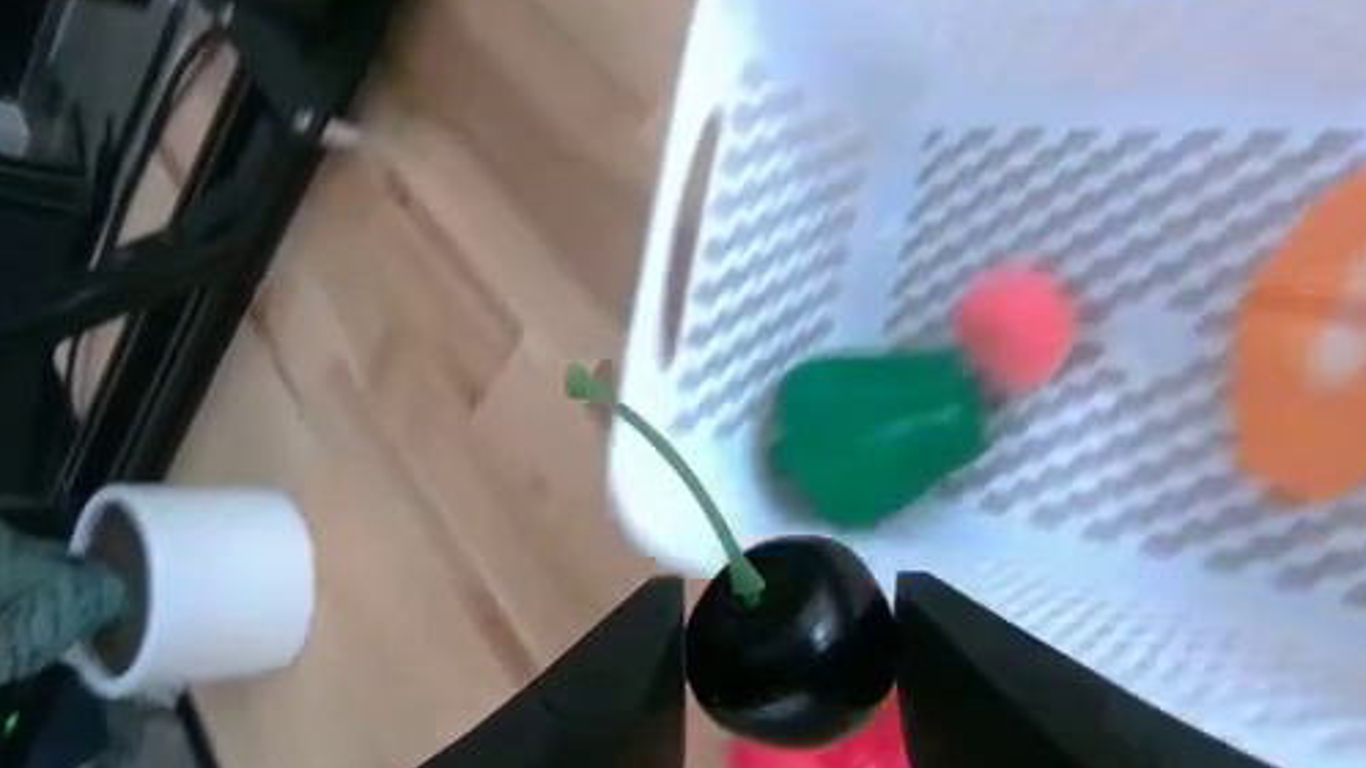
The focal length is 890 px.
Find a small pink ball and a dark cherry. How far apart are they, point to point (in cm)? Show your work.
Small pink ball: pixel (1013, 319), depth ≈ 22.4 cm
Dark cherry: pixel (788, 640), depth ≈ 10.1 cm
Difference in the image plane ≈ 8.7 cm
Depth difference = 22.4 - 10.1 = 12.3 cm
Distance = √(difference in the image plane² + depth difference²) = √(8.7² + 12.3²) = 15.1 cm
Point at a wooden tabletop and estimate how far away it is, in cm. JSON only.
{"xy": [467, 377], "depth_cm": 37.3}
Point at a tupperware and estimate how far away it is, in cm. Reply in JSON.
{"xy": [1139, 319], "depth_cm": 22.5}
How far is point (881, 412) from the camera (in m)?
0.23
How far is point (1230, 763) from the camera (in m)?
0.06
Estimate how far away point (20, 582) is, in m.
0.35
